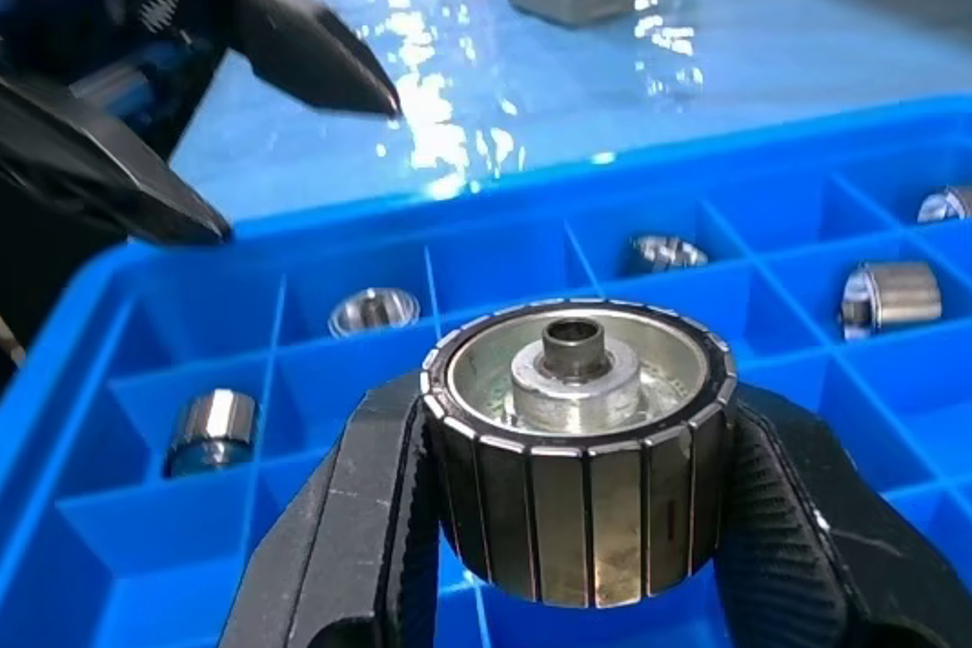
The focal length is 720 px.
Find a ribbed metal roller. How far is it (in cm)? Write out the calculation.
Position in the image: (577, 425)
Endpoints: (432, 454), (725, 454)
Apparent span = 725 - 432 = 293 px
Real span ≈ 3.3 cm
Depth = focal length × real span / apparent span = 720 × 3.3 / 293 = 8.1 cm
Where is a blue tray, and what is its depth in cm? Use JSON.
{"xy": [73, 576], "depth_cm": 18.6}
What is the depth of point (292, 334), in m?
0.25
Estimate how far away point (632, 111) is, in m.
0.46
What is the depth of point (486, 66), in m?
0.57
